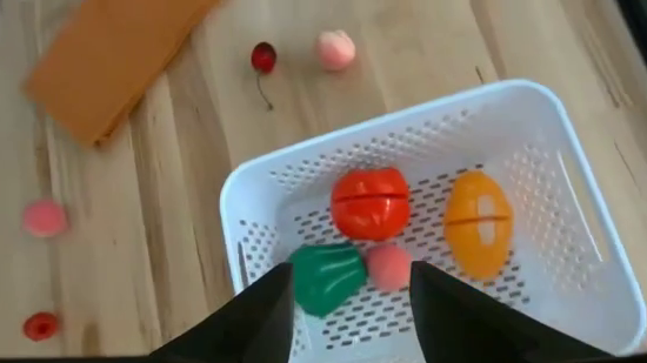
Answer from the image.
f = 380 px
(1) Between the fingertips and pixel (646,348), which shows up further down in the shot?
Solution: pixel (646,348)
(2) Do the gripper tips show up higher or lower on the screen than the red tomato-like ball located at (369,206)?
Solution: lower
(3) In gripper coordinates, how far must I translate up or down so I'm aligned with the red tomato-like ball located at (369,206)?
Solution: down by 2.6 cm
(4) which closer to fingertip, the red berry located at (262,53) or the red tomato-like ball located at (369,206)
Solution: the red tomato-like ball
